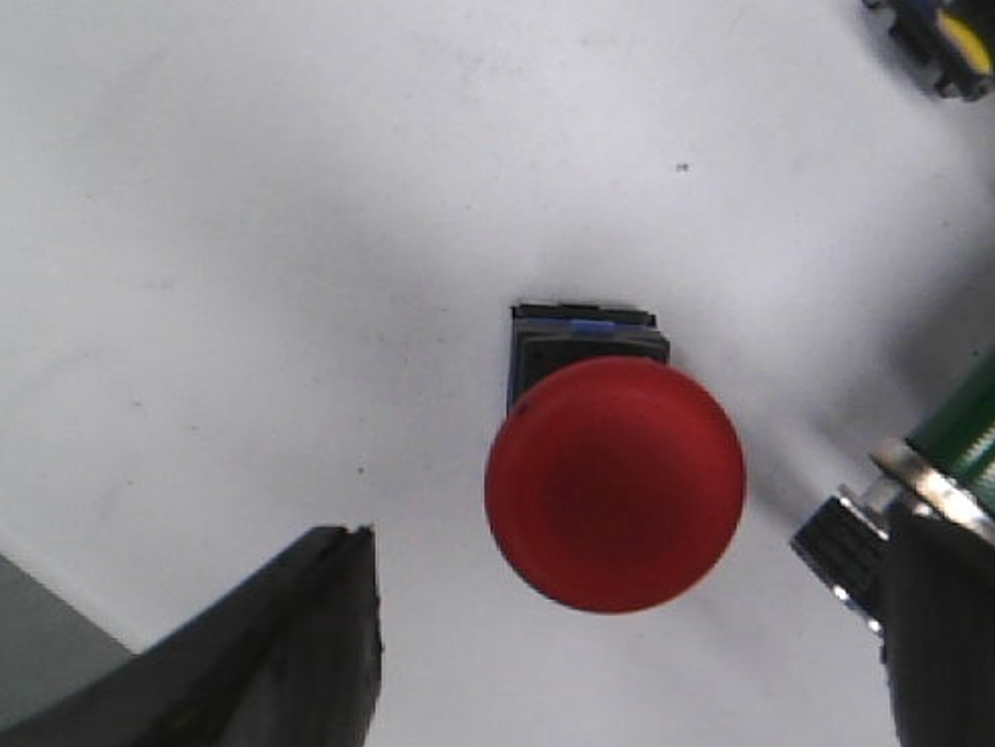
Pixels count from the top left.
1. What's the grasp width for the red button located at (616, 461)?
3.8 cm.
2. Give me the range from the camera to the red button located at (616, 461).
14.4 cm.
